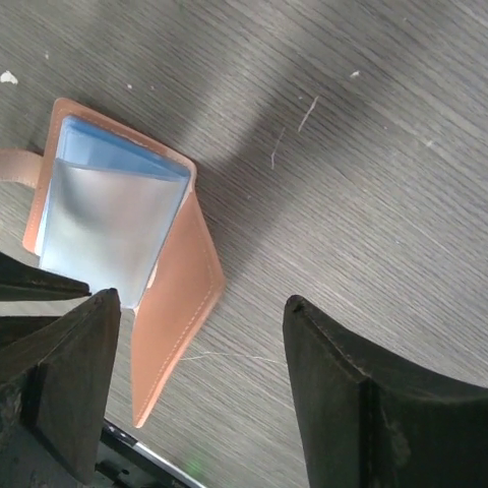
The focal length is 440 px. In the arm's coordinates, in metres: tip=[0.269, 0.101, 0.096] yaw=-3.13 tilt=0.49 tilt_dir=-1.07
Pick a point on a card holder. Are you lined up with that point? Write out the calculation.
Card holder: pixel (116, 229)
Going straight down, the gripper lands at: (215, 270)
Offset right in the image ≈ -0.062 m
Offset up in the image ≈ -0.007 m (measured in the arm's xy plane; from this camera angle, the point appears above the landing spot)
Image right, in the arm's axes = (cos(yaw), sin(yaw)) = (cos(-3.13), sin(-3.13)) = (-1.000, -0.012)
Image up, in the arm's axes = (-sin(yaw), cos(yaw)) = (0.012, -1.000)
Move = offset right · image right + offset up · image up = -0.062 · (-1.000, -0.012) + (-0.007) · (0.012, -1.000) = (0.062, 0.008) m
New position = tip + move = (0.269, 0.101) + (0.062, 0.008) = (0.331, 0.109) m
Length of the move = √(0.062² + 0.008²) = 0.063 m
Lined up (within 0.02 m)? 0.063 ≥ 0.02, so no
